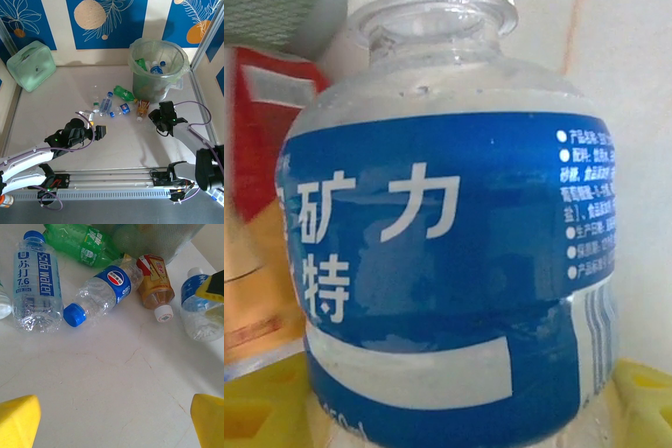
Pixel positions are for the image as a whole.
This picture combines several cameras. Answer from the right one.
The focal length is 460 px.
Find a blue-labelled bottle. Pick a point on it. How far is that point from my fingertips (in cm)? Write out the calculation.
Where the fingertips would meet: pixel (469, 382), depth ~ 9.4 cm
Blue-labelled bottle: pixel (454, 288), depth ~ 5.9 cm
Ahead = object depth - fingertip depth = 5.9 - 9.4 = -3.5 cm
Right of the fingertips ~ -0.3 cm
Down from the fingertips ~ -2.5 cm
Straight-line distance = sqrt(ahead**2 + right**2 + down**2) = sqrt((-3.5)**2 + (-0.3)**2 + (-2.5)**2) = 4.3 cm
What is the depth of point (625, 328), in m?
0.128
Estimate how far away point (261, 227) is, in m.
0.129
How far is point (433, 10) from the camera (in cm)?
7.3
